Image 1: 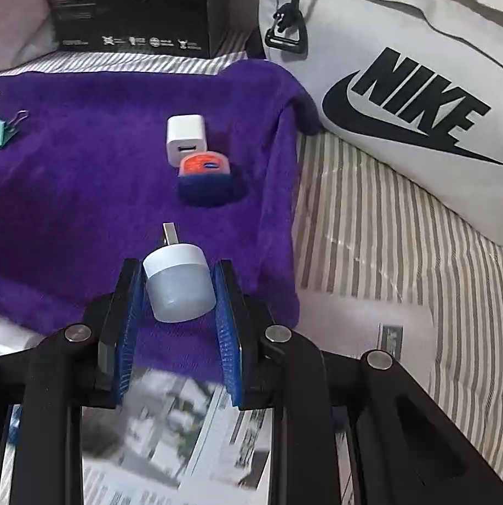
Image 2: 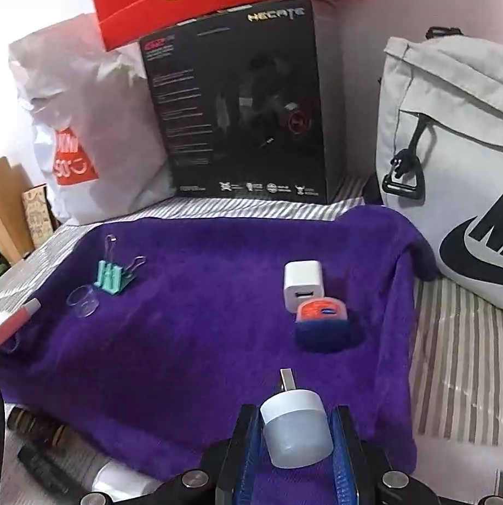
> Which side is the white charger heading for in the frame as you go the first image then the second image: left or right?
right
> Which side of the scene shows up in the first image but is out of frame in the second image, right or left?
right
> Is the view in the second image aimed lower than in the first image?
no
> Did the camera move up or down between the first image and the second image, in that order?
up
